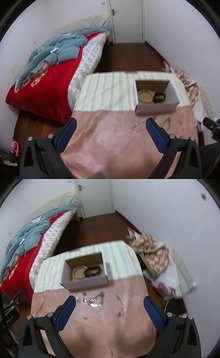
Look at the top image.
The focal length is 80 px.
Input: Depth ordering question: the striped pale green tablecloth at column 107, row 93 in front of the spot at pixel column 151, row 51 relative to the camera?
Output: Yes
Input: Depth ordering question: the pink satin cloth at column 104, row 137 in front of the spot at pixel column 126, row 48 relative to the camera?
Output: Yes
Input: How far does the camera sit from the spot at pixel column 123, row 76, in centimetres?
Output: Depth: 45.0 cm.
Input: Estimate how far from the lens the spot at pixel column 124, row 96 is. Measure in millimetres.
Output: Maybe 368 mm.
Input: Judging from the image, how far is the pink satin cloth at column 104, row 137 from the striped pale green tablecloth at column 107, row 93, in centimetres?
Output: I'd say 19.6 cm.
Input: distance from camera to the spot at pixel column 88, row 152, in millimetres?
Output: 231 mm.
